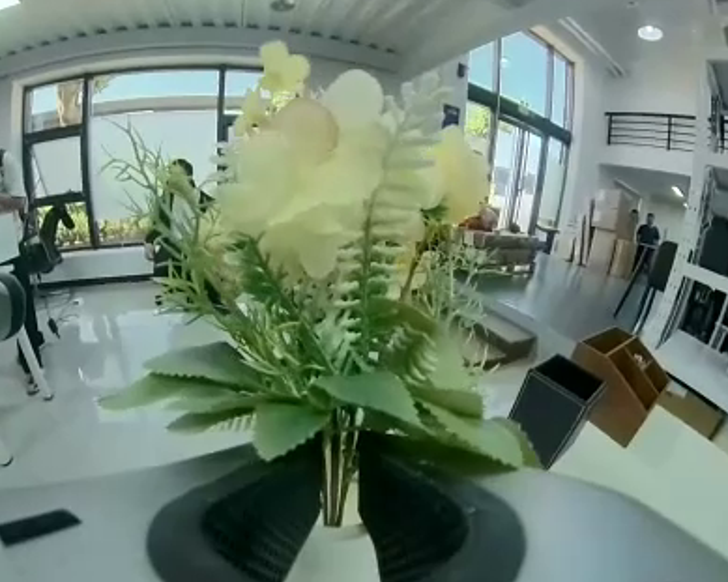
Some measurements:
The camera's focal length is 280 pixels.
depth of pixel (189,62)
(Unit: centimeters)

Approximately 230.6 cm.

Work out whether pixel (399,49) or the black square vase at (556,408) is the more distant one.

Pixel (399,49) is farther.

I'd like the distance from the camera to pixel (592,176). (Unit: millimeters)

Roughly 4914 mm from the viewpoint.

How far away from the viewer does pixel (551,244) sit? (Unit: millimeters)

Its depth is about 5028 mm.

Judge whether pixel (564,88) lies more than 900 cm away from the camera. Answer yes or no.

No.

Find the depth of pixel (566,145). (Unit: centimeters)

I'd say 493.3 cm.

